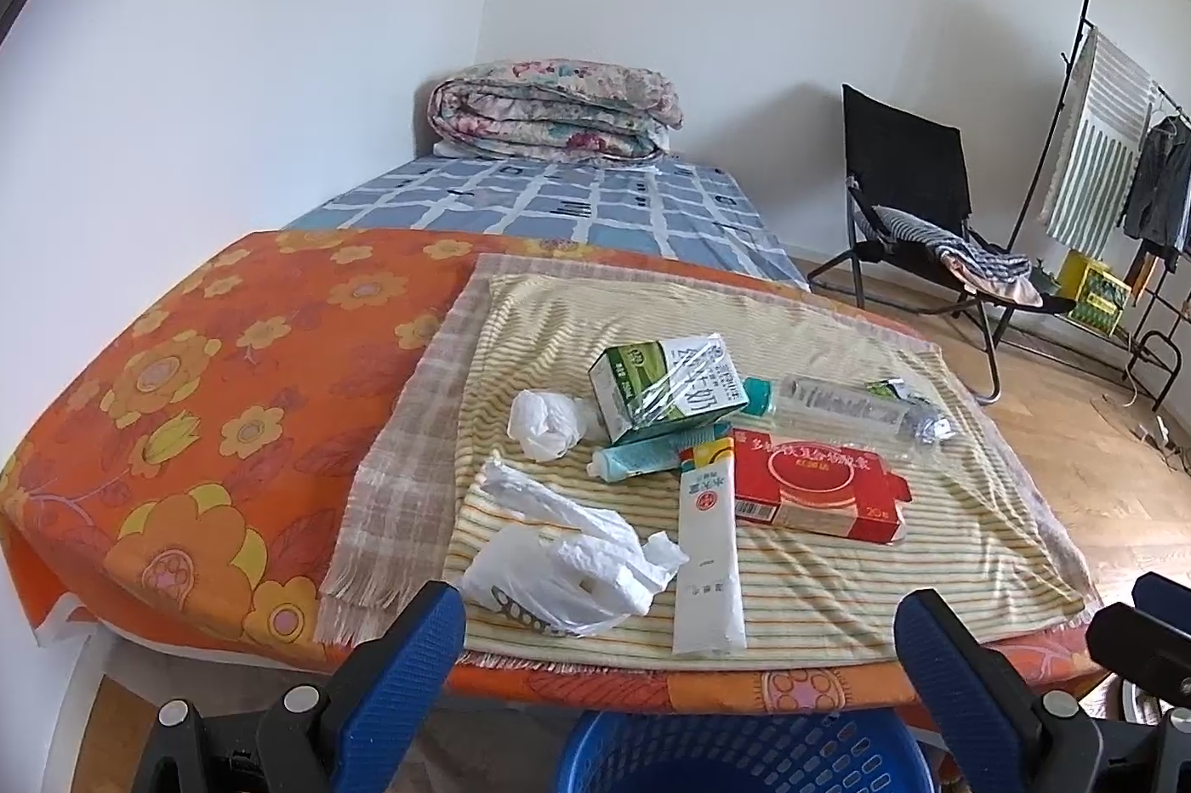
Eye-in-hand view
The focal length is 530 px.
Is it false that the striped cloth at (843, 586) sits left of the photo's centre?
Yes.
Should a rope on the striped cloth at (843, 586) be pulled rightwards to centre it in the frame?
No.
